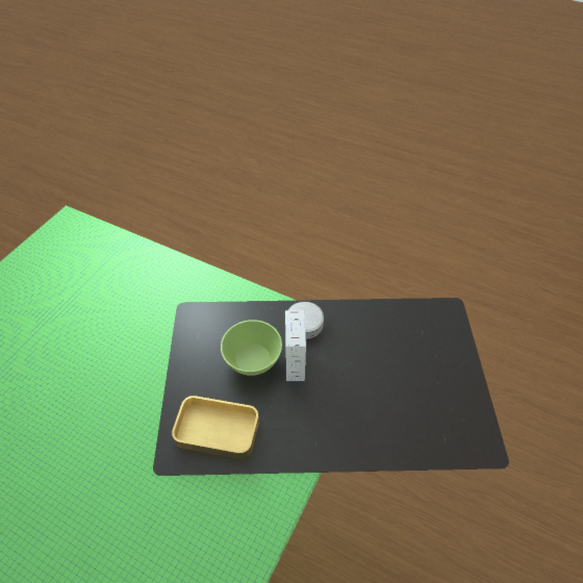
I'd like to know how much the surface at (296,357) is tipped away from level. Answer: approx. 90 deg
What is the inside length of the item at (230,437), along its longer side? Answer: approx. 15 centimeters
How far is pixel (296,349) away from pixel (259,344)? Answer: approx. 17 centimeters
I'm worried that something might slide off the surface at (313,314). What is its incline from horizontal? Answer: approx. 0 deg
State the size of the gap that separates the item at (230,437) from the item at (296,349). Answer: approx. 10 centimeters
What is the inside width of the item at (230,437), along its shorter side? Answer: approx. 9 centimeters
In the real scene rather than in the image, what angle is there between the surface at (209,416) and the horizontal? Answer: approx. 0 deg
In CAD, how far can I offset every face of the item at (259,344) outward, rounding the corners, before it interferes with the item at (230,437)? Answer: approx. 6 centimeters
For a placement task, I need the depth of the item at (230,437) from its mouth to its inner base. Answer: approx. 3 centimeters
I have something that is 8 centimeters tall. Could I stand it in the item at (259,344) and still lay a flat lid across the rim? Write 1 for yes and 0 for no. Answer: 0
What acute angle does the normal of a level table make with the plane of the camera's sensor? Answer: approx. 51 deg
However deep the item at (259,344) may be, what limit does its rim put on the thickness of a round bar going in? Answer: approx. 12 centimeters
